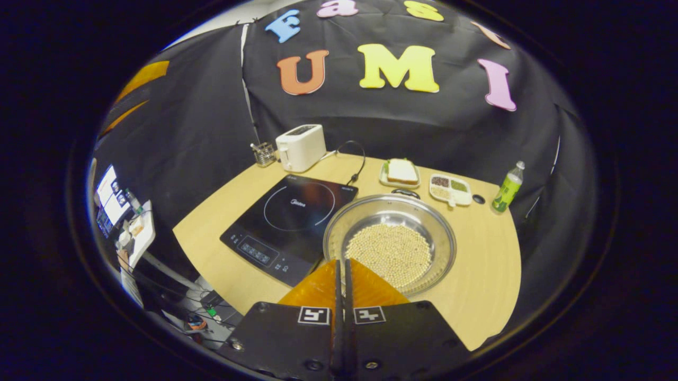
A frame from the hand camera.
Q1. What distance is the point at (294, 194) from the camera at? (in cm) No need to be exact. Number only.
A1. 47

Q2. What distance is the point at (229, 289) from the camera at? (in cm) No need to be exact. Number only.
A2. 28

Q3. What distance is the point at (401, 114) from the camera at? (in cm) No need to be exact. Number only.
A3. 65

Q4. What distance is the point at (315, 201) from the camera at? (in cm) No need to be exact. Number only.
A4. 45

